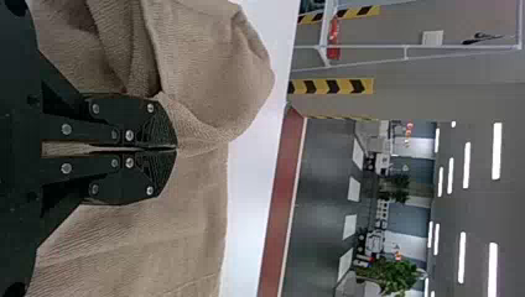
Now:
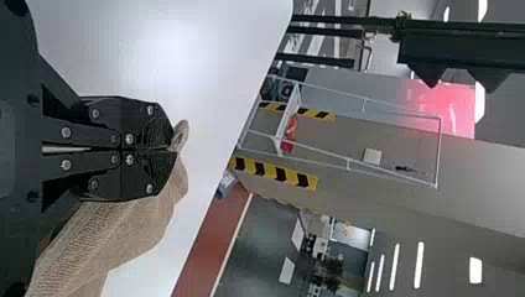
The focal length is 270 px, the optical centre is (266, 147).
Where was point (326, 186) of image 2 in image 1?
[384, 84]
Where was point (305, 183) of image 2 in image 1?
[360, 88]
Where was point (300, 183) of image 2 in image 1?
[355, 90]
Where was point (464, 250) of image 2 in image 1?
out of view
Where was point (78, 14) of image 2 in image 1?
out of view
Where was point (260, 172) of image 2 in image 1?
[311, 90]
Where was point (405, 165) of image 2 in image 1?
[476, 34]
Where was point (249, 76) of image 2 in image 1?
out of view
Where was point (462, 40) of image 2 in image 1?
out of view
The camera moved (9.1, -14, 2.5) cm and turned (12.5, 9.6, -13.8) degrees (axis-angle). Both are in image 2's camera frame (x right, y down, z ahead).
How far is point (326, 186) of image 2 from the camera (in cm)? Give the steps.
Same point in image 1: (384, 84)
Lens distortion: small
Corrected for the turn = (384, 84) rotated by (-12.5, -9.6, 13.8) degrees = (336, 168)
Parallax in y = 168 - 186 = -18 px
Pixels from centre = 168 - 147 = 21 px
Depth = (focal length * move down - pixels from centre * move ahead) / parallax = (270 * (-14) - 21 * 2.5) / (-18) = (-3780 - 52.5) / (-18) = -3832.5 / (-18) = 212.9 cm
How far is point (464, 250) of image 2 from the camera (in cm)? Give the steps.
Same point in image 1: out of view, so can't triangulate
Depth: about 222.2 cm
